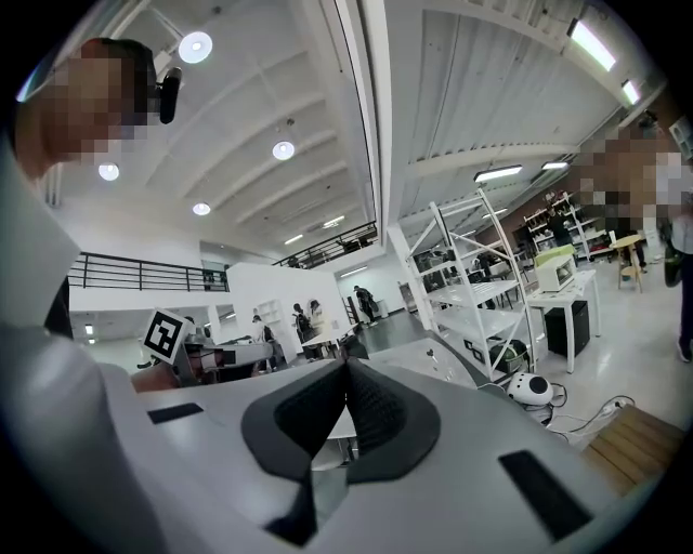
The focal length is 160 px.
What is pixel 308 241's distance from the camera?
903.5 cm

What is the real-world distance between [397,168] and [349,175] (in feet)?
17.965

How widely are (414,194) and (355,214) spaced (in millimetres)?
6492

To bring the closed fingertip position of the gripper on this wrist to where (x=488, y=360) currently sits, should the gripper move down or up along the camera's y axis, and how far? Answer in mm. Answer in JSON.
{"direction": "down", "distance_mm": 673}

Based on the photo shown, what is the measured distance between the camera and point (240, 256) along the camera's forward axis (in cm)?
690.3

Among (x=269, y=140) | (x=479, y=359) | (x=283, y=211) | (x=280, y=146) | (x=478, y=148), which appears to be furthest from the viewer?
(x=283, y=211)

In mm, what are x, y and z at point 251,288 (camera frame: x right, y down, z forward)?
(-3112, 309, 4838)

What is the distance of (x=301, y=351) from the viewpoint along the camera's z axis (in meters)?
4.543

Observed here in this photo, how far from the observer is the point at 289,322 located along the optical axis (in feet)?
14.765

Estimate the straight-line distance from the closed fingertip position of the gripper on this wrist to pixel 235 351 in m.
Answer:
0.176

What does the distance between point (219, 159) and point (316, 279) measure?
4.740 m

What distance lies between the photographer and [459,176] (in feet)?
8.048

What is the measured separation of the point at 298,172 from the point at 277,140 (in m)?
1.538

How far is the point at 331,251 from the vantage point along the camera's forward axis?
240.86 inches

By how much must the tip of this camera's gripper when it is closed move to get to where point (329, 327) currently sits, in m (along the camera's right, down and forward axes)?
(-0.470, 1.210, 4.029)

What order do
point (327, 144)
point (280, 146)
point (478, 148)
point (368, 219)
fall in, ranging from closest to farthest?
point (478, 148) → point (280, 146) → point (327, 144) → point (368, 219)

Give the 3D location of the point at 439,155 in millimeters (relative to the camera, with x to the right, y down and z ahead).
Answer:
(1292, -1759, 1819)

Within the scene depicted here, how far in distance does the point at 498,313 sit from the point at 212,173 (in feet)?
24.395

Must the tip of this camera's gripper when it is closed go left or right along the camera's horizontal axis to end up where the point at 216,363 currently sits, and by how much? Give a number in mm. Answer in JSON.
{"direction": "left", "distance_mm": 167}

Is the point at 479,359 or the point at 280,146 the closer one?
the point at 479,359

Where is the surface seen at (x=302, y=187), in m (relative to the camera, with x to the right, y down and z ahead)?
(-1.835, -3.689, 5.985)

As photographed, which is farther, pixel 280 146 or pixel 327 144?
pixel 327 144

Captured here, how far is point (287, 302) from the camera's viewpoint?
179.83 inches

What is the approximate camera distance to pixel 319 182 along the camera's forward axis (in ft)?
19.672

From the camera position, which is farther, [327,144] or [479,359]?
[327,144]

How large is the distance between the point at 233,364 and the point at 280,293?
4.821 metres

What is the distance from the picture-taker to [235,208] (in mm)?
5594
